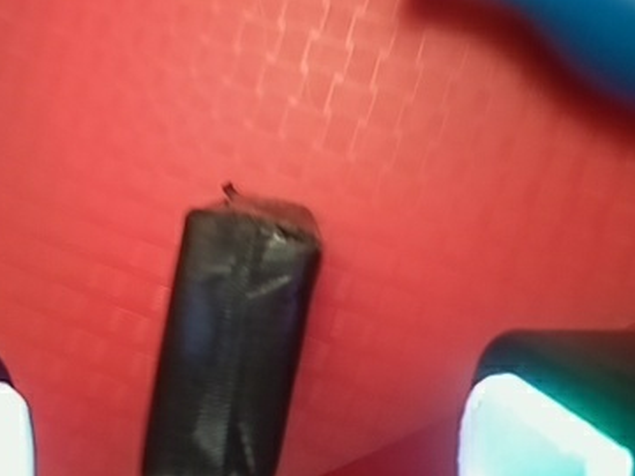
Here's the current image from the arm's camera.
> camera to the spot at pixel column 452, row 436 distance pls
13.9 cm.
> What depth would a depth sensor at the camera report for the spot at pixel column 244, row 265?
9.5 cm.
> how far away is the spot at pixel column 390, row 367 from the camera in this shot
14.2 cm.
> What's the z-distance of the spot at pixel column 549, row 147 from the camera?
14.0 cm.
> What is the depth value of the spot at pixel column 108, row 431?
14.2 cm.
